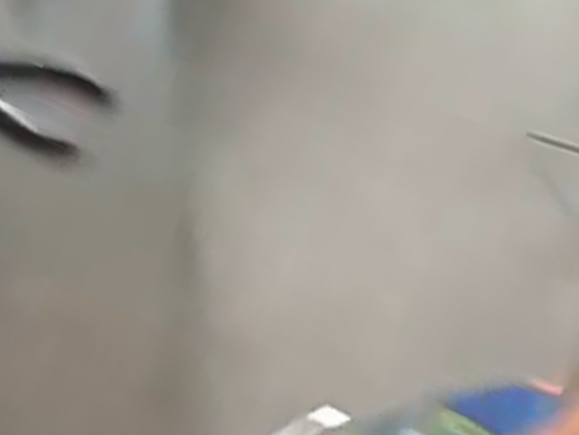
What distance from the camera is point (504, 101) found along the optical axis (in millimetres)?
1448

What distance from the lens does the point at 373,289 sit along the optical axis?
1.084 m

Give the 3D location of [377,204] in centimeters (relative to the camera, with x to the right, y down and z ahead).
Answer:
(8.8, -1.4, 115.9)

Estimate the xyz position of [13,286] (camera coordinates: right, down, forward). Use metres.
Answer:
(-0.145, 0.036, 0.624)

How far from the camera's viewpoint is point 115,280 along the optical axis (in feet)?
2.080

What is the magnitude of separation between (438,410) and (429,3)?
0.948m

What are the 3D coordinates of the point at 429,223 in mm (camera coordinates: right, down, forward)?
(138, 5, 1153)

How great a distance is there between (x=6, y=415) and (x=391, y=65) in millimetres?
936

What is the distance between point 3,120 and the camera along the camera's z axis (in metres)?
0.671

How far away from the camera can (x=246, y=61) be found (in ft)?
4.532

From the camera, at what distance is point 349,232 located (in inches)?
44.35

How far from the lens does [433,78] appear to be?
4.733 ft

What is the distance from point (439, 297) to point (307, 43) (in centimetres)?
44.1

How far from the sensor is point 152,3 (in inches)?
28.71

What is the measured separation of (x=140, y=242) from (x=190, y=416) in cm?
11.5

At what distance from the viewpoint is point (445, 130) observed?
1.426 metres

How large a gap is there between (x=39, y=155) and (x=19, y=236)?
51 mm

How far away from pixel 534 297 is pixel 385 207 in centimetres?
16.8
